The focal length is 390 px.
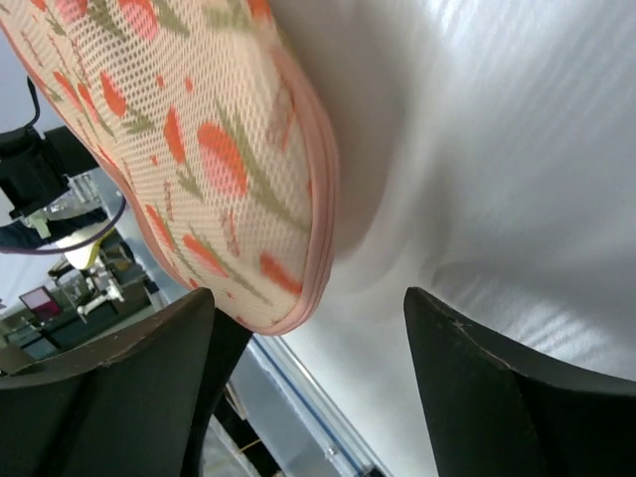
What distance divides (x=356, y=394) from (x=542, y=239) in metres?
0.21

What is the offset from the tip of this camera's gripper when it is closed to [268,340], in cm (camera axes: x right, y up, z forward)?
(-4.6, -7.9, 24.3)

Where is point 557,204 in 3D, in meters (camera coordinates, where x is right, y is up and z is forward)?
(0.062, 0.010, 0.099)

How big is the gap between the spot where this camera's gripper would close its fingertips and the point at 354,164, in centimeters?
5.4

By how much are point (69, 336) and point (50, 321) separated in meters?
0.26

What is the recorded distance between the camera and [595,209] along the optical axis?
93 mm

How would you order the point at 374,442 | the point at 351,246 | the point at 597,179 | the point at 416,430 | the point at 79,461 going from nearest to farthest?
the point at 79,461 < the point at 597,179 < the point at 351,246 < the point at 416,430 < the point at 374,442

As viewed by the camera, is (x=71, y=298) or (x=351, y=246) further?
(x=71, y=298)

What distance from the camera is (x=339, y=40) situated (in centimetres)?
12.9

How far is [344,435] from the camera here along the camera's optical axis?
34.4 centimetres

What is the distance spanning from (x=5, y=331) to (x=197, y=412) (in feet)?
15.23

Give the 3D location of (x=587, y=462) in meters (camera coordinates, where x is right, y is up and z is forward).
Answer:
(0.039, -0.032, 0.055)

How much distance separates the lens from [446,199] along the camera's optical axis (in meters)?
0.13

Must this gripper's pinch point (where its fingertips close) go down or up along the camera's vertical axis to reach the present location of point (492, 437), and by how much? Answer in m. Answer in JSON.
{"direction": "down", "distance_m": 0.019}

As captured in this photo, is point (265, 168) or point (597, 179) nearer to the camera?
point (597, 179)

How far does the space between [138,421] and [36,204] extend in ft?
1.61

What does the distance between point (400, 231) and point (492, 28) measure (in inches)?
3.07

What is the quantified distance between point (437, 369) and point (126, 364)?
81mm

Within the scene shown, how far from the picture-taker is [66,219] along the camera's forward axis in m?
1.01

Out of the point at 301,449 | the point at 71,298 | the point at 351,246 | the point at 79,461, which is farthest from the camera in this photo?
the point at 71,298

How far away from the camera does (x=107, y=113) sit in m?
0.18

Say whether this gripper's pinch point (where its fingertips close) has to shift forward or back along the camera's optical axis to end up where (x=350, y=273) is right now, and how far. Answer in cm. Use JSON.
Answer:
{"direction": "forward", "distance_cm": 5.1}

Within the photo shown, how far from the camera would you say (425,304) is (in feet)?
0.41

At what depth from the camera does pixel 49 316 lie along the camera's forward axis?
371.7 centimetres

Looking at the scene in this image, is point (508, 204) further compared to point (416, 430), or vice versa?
point (416, 430)

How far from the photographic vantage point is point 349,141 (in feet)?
0.49

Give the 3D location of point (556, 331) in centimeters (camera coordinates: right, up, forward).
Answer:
(7.4, -2.8, 11.9)
